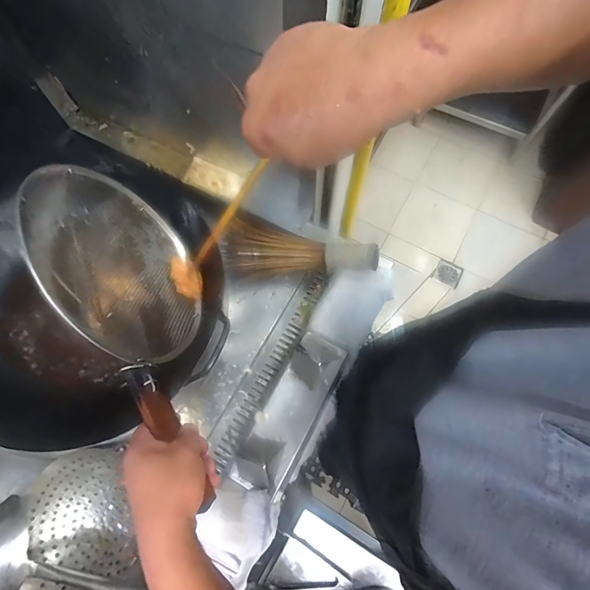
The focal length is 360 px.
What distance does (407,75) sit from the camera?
20.4 centimetres

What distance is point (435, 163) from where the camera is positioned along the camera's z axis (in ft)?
5.081

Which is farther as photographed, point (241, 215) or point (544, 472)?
point (241, 215)

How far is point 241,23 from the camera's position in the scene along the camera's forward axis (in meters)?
0.404

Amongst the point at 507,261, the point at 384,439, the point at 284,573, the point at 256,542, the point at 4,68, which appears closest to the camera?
the point at 384,439

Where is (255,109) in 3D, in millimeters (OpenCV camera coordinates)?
(-26, -122, 236)

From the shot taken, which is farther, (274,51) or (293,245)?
(293,245)

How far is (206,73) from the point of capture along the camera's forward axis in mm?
501

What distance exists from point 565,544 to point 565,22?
0.288 m

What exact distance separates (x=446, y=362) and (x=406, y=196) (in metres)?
1.492

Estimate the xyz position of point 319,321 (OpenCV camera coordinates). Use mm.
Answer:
(43, 46, 621)

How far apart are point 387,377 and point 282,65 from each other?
24.9cm

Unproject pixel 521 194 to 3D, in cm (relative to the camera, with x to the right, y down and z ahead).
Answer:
(103.0, -45.5, 162.1)

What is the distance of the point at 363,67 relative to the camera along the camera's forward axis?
0.678ft

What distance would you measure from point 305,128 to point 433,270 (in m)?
1.502

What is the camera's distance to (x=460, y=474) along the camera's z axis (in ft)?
0.791

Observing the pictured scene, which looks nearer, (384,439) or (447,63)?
(447,63)

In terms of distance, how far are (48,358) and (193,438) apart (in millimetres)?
350

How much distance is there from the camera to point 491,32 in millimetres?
213

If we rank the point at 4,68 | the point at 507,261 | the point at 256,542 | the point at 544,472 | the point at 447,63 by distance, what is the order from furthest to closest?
the point at 507,261 → the point at 4,68 → the point at 256,542 → the point at 447,63 → the point at 544,472

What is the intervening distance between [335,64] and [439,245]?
61.63 inches

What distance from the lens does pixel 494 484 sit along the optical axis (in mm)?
215

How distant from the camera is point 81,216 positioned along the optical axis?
1.610 ft
